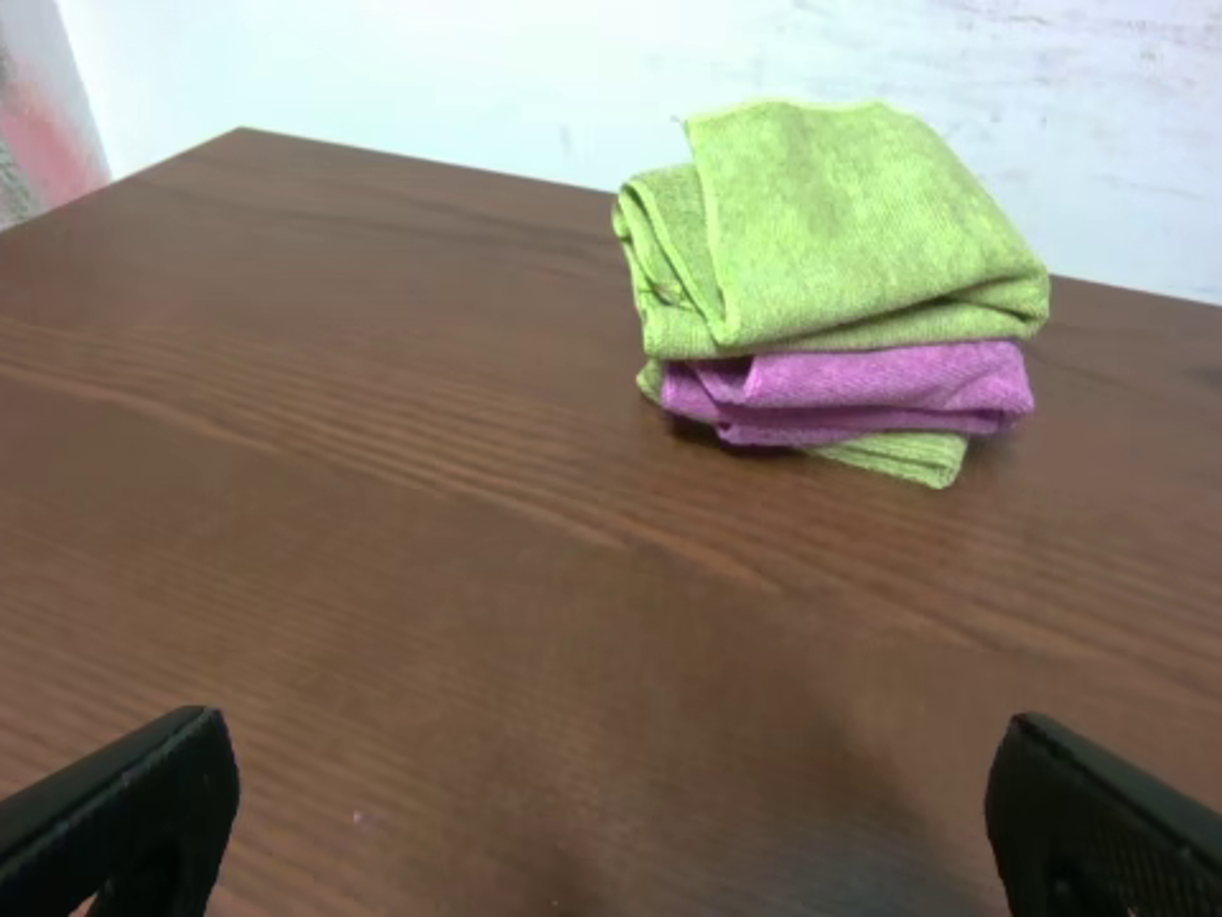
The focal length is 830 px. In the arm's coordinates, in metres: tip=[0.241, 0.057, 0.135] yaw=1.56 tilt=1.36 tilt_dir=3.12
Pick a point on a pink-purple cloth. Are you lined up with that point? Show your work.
Pink-purple cloth: pixel (782, 398)
Where the gripper would land if lowered straight down: below the picture
Offset right in the picture ≈ 0.074 m
Offset up in the picture ≈ 0.216 m
Picture right, in the arm's axes = (cos(yaw), sin(yaw)) = (cos(1.56), sin(1.56)) = (0.011, 1.000)
Picture up, in the arm's axes = (-sin(yaw), cos(yaw)) = (-1.000, 0.011)
Move = offset right × picture right + offset up × picture up = 0.074 × (0.011, 1.000) + 0.216 × (-1.000, 0.011) = (-0.215, 0.076) m
New position = tip + move = (0.241, 0.057) + (-0.215, 0.076) = (0.026, 0.133) m
Distance to move = √((-0.215)² + 0.076²) = 0.228 m
Lined up (within 0.02 m)? 0.228 ≥ 0.02, so no
